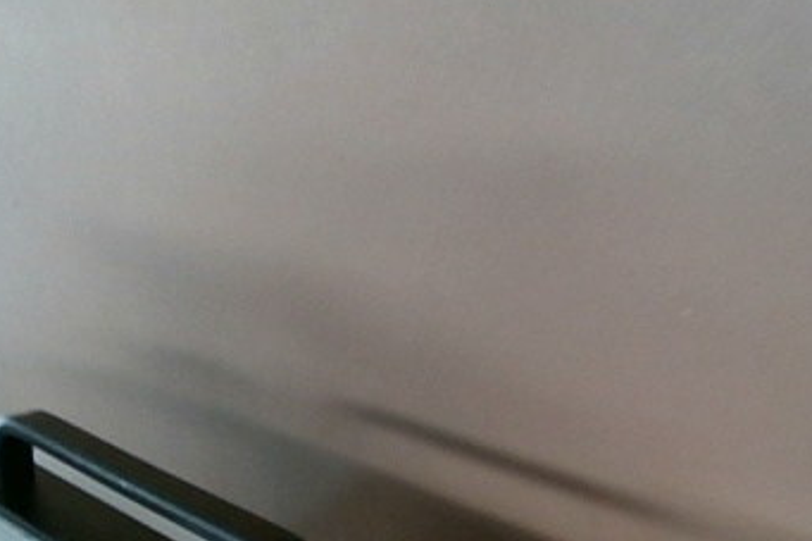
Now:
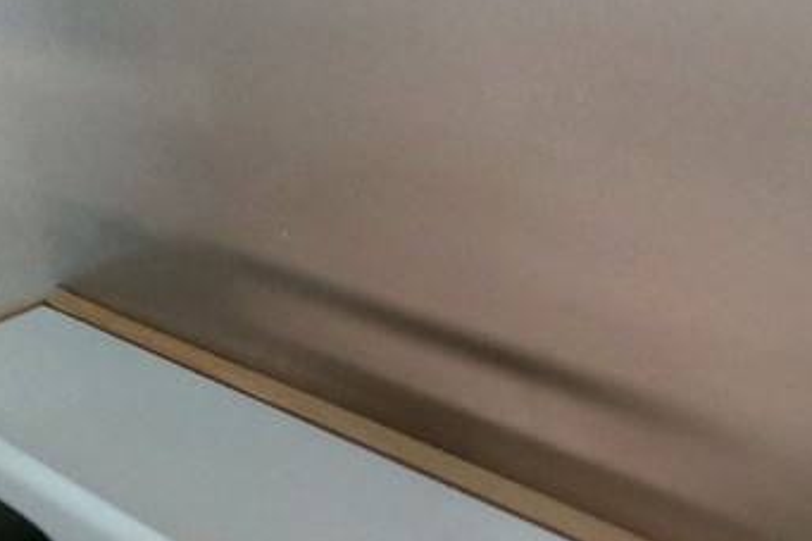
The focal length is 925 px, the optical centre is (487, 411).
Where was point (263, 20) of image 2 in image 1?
[406, 452]
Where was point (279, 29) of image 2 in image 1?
[416, 459]
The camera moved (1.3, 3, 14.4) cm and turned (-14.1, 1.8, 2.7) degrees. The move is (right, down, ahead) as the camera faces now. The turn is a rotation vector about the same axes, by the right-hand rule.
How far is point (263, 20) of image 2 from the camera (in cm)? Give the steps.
In image 1: (406, 452)
Lens distortion: small
Corrected for the turn = (406, 452) rotated by (14.1, -1.8, -2.7) degrees = (371, 226)
Parallax in y = 226 - 20 = 206 px
Pixels from centre = 226 - 411 = -185 px
Depth = (focal length * move down - pixels from centre * move ahead) / parallax = (925 * 3 - (-185) * 14.4) / 206 = (2775 - (-2664)) / 206 = 5439 / 206 = 26.4 cm
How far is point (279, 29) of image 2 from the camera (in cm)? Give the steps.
In image 1: (416, 459)
Lens distortion: small
Corrected for the turn = (416, 459) rotated by (14.1, -1.8, -2.7) degrees = (382, 233)
Parallax in y = 233 - 29 = 204 px
Pixels from centre = 233 - 411 = -178 px
Depth = (focal length * move down - pixels from centre * move ahead) / parallax = (925 * 3 - (-178) * 14.4) / 204 = (2775 - (-2563.2)) / 204 = 5338.2 / 204 = 26.2 cm
